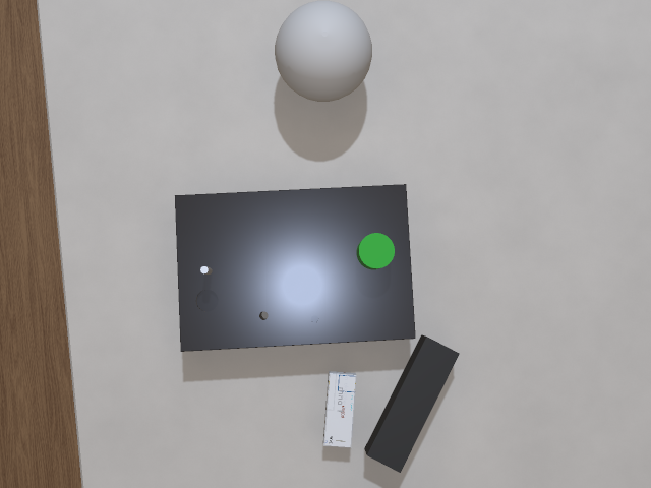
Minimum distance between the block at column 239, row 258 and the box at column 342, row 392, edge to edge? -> 2.3cm.
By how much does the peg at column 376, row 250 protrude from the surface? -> 2.3cm.
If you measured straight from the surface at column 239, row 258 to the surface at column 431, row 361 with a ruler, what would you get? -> 15.8cm.
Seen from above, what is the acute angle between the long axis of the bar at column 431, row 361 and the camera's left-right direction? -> 63°.
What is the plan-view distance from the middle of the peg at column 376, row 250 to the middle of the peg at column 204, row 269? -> 12.0cm.
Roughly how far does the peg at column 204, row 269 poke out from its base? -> 2.1cm.
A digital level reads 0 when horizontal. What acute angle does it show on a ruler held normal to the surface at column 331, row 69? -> 51°.
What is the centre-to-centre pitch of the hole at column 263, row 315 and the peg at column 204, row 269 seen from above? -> 5.1cm.
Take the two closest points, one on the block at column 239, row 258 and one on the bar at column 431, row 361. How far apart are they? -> 0.7cm.
